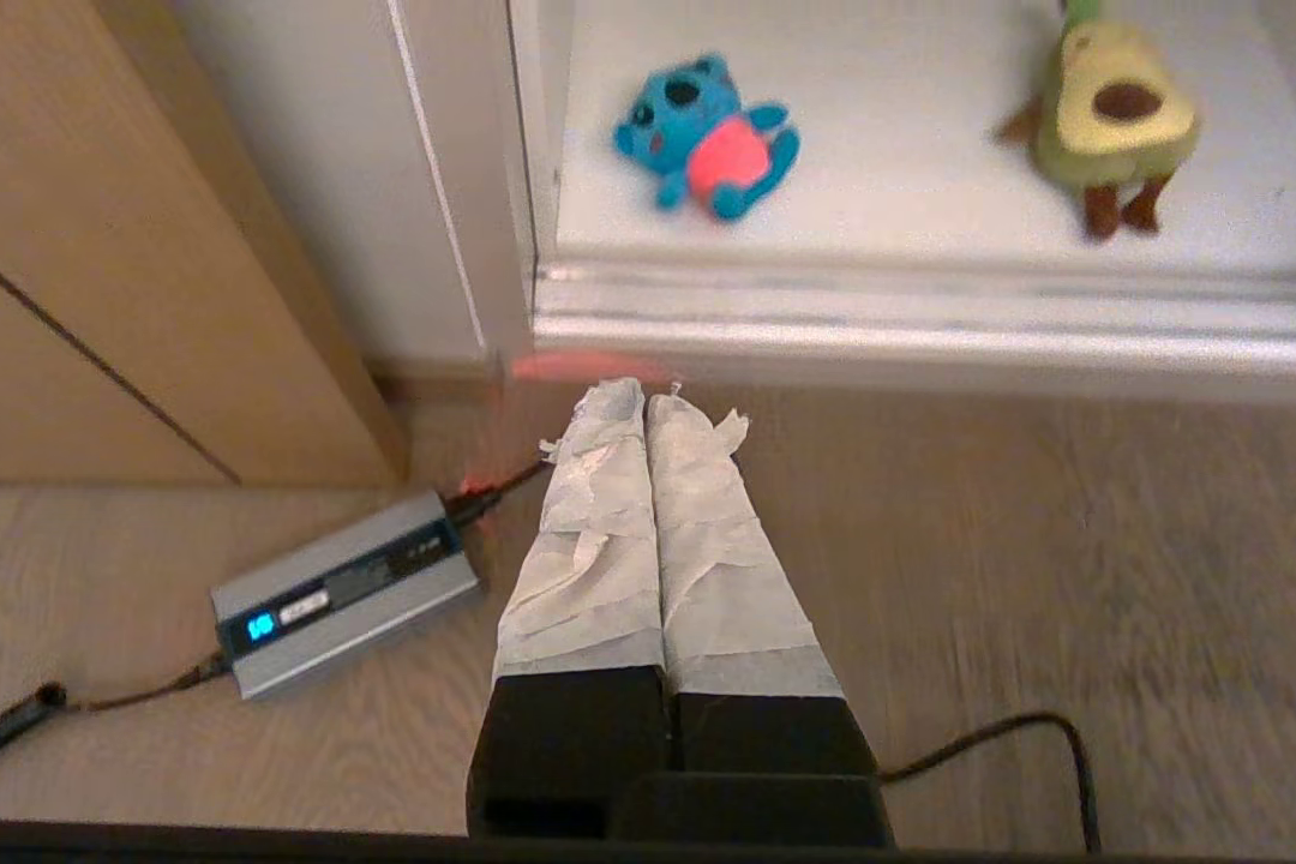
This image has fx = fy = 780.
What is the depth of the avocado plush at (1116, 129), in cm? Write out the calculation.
Real span ≈ 14.7 cm
Opposite edges: (1042, 94), (1183, 161)
Span in the image = √((1183 − 1042)² + (161 − 94)²) = 156 px
Depth = focal length × real span / span in the image = 780 × 14.7 / 156 = 73.5 cm
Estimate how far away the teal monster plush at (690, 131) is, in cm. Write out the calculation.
Real span ≈ 16.1 cm
Opposite edges: (641, 92), (766, 192)
Span in the image = √((766 − 641)² + (192 − 92)²) = 160 px
Depth = focal length × real span / span in the image = 780 × 16.1 / 160 = 78.5 cm
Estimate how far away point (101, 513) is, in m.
0.781
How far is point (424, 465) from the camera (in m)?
0.790
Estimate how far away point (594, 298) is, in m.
0.779
